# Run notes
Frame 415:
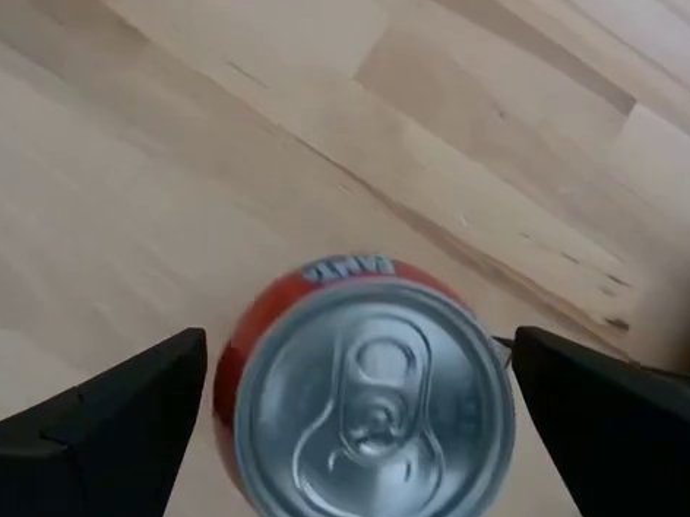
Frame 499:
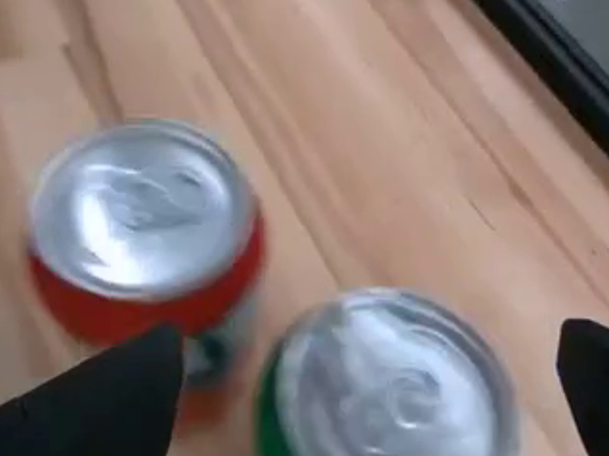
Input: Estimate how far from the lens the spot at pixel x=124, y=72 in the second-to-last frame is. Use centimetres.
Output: 24.9 centimetres
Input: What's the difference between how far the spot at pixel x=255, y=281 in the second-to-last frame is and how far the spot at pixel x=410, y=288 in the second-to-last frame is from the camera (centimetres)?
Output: 12.5 centimetres
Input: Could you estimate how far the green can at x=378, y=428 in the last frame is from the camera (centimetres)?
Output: 13.3 centimetres
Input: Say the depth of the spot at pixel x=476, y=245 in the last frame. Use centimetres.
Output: 30.7 centimetres
